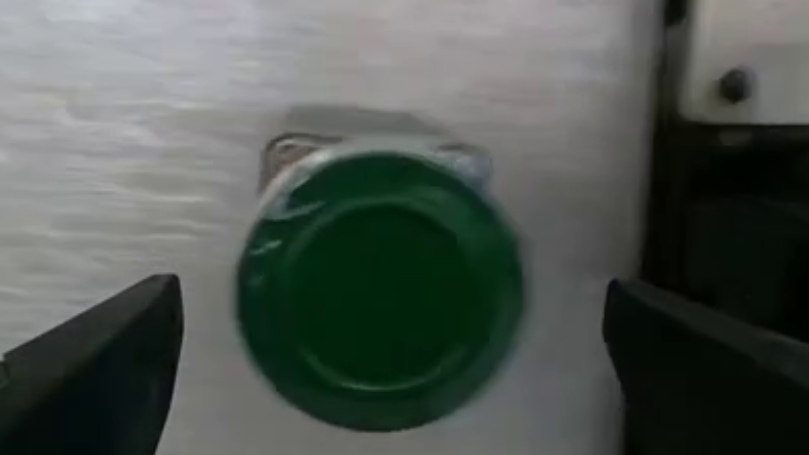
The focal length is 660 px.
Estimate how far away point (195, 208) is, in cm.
20.8
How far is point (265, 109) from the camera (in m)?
0.203
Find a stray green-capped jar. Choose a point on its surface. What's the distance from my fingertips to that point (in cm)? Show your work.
Where the fingertips would meet: pixel (396, 303), depth ~ 10.9 cm
Stray green-capped jar: pixel (384, 287), depth ~ 9.7 cm
Forward = object depth - fingertip depth = 9.7 - 10.9 = -1.2 cm
Right of the fingertips ~ -0.3 cm
Down from the fingertips ~ -0.4 cm
Distance = sqrt(forward**2 + right**2 + down**2) = sqrt((-1.2)**2 + (-0.3)**2 + (-0.4)**2) = 1.3 cm
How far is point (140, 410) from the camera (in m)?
0.089
